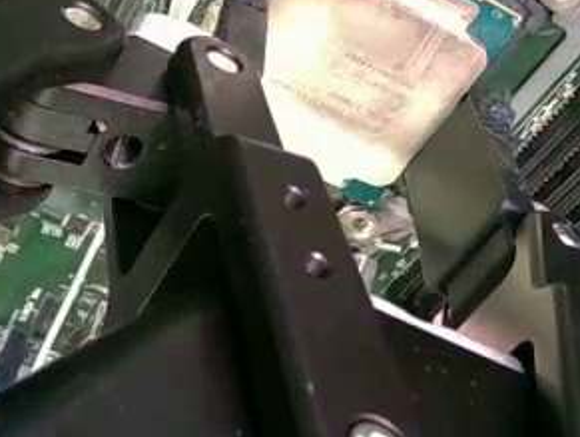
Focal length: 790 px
Given the silvery-tan square cpu at <375, 76> and the spot at pixel <2, 298>, return the one closer to the camera.
A) the spot at pixel <2, 298> B) the silvery-tan square cpu at <375, 76>
B) the silvery-tan square cpu at <375, 76>
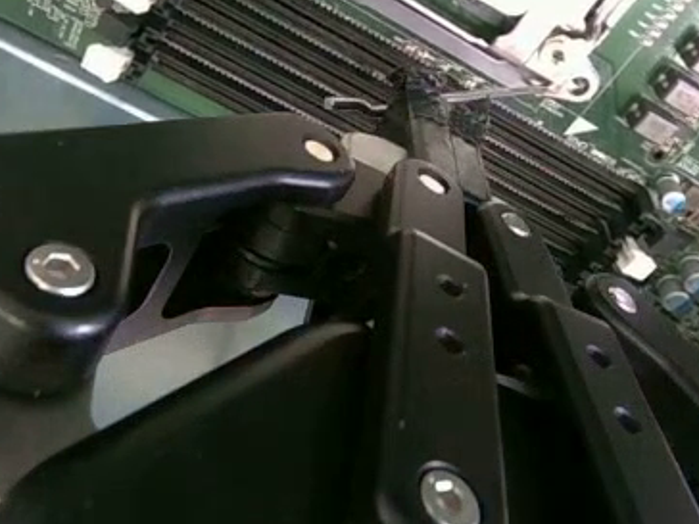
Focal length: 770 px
Given the spot at pixel <189, 146> and the silvery cpu cover at <580, 16>, return the one closer to the camera.
A) the spot at pixel <189, 146> B) the silvery cpu cover at <580, 16>
A) the spot at pixel <189, 146>
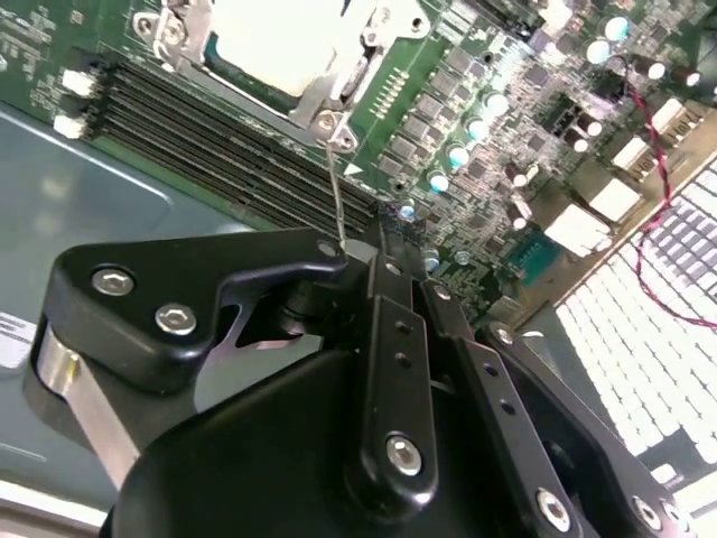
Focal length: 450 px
Given the spot at pixel <511, 407> and the closed cpu cover at <356, 70>, return the one closer to the camera.
A) the closed cpu cover at <356, 70> B) the spot at pixel <511, 407>
B) the spot at pixel <511, 407>
